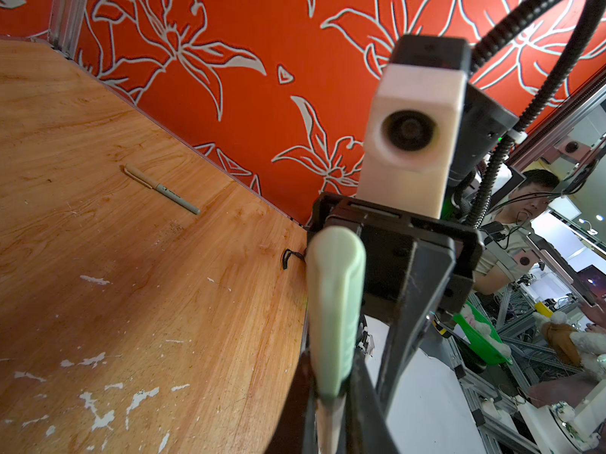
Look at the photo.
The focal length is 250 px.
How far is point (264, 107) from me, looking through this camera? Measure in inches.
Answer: 25.6 inches
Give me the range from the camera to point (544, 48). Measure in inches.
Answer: 19.9 inches
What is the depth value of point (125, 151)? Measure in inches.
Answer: 19.7 inches
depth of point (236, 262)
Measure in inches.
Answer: 19.0 inches
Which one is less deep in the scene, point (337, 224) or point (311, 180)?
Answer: Point (337, 224)
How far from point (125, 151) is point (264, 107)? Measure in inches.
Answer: 12.4 inches
